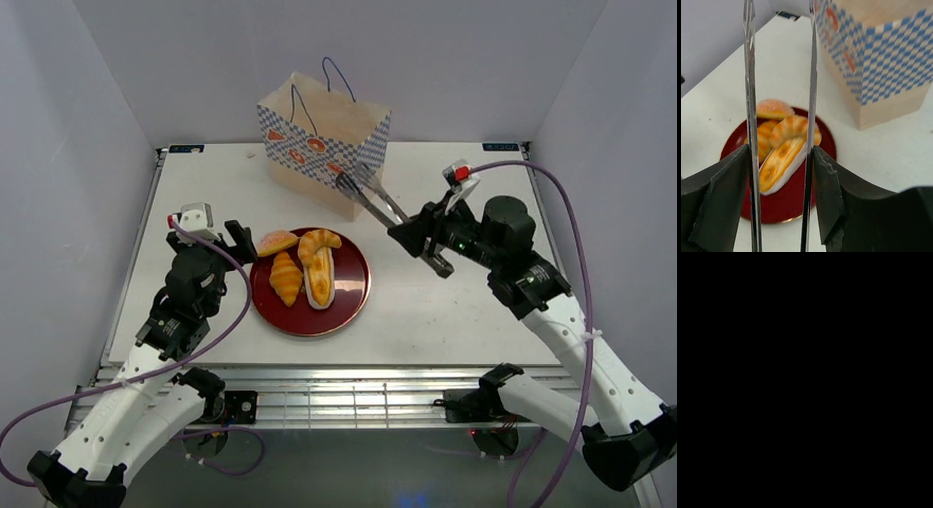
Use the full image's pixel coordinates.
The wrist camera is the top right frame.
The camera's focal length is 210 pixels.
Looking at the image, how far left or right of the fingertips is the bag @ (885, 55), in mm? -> I'd say 156 mm to the right.
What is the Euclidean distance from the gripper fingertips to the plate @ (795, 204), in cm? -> Distance is 34.8 cm.
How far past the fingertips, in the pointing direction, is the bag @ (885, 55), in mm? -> 213 mm ahead.
